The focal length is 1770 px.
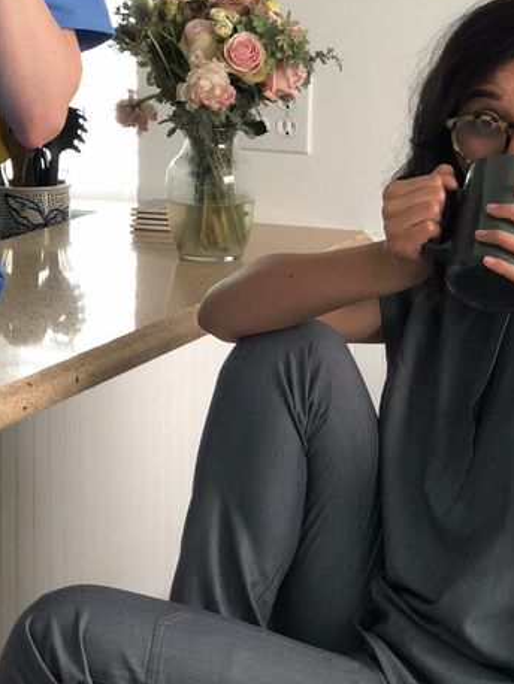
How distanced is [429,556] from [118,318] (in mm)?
538

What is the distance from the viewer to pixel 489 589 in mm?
1463

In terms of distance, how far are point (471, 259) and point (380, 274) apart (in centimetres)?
18

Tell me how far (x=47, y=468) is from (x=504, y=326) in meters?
0.59

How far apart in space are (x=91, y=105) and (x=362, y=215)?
2.93 ft

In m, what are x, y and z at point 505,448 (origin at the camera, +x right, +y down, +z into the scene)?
(0.21, 0.09, 1.51)

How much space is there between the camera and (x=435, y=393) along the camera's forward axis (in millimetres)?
1574

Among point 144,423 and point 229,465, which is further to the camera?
point 144,423

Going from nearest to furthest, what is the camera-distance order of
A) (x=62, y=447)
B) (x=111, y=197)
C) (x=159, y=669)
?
(x=159, y=669) → (x=62, y=447) → (x=111, y=197)

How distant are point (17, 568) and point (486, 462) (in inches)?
23.9

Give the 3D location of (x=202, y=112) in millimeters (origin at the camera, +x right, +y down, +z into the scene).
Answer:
(-68, -289, 2219)

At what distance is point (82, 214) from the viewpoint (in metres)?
2.68

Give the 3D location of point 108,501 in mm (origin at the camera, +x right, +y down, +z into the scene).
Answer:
(-174, 186, 2081)

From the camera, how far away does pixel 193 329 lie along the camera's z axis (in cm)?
197

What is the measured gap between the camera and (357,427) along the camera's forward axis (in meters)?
1.55

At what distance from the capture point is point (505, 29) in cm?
151

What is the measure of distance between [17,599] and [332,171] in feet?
2.63

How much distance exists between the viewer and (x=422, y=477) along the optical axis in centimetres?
155

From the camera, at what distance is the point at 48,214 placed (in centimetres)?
254

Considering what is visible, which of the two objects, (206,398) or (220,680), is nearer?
(220,680)

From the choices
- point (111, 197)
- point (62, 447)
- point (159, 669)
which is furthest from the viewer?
point (111, 197)

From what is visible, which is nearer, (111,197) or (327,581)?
(327,581)

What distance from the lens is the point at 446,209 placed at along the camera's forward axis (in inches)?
59.2
